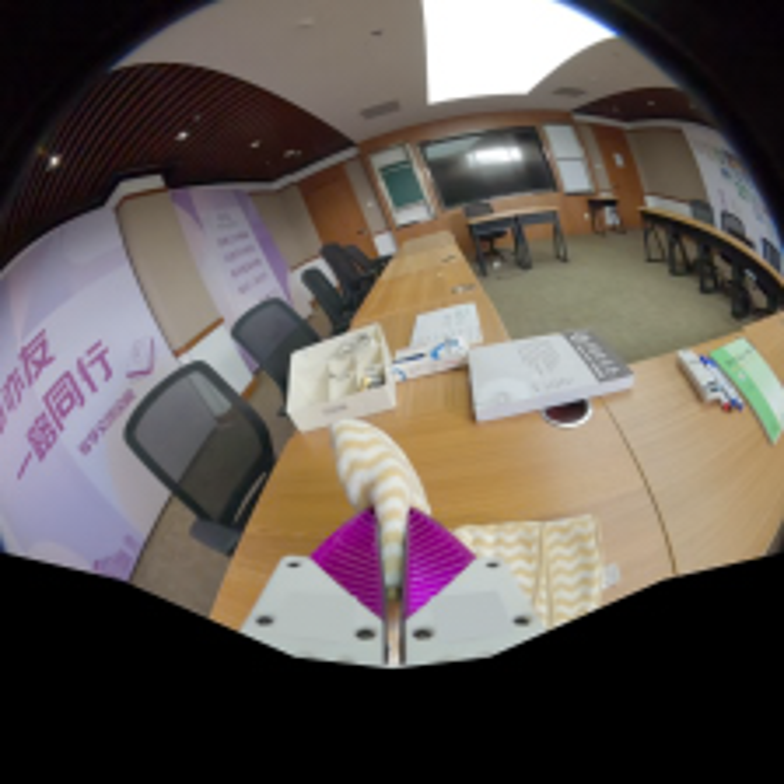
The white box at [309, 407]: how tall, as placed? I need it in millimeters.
102
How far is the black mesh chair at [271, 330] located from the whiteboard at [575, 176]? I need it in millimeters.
5988
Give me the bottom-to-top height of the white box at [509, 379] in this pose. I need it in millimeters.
28
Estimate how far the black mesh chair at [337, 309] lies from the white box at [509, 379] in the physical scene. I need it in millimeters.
1680
